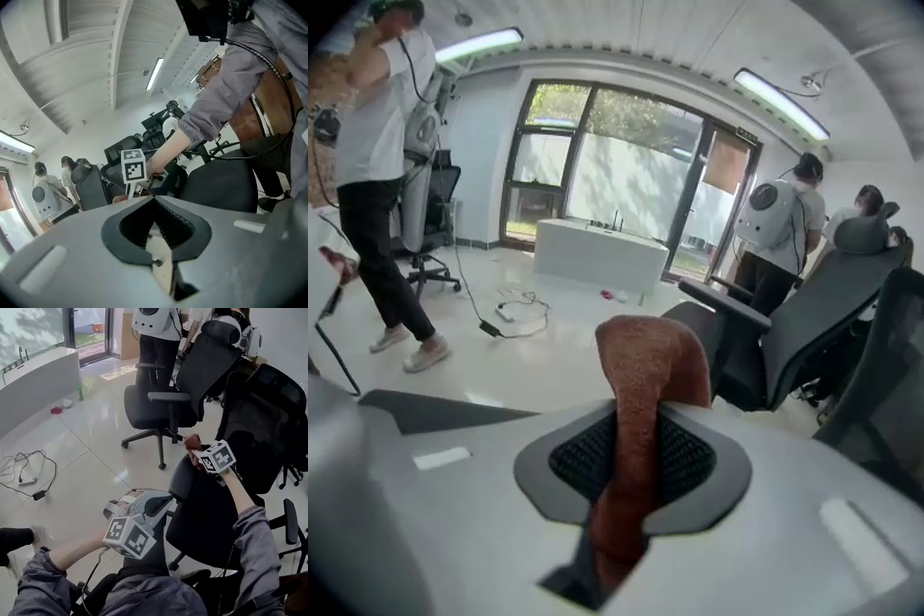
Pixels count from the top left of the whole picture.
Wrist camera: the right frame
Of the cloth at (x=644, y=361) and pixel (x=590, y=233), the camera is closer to the cloth at (x=644, y=361).
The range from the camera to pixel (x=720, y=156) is one hundred ninety-five centimetres.
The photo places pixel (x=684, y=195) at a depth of two hundred twenty-eight centimetres.
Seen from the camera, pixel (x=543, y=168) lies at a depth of two hundred seventeen centimetres.
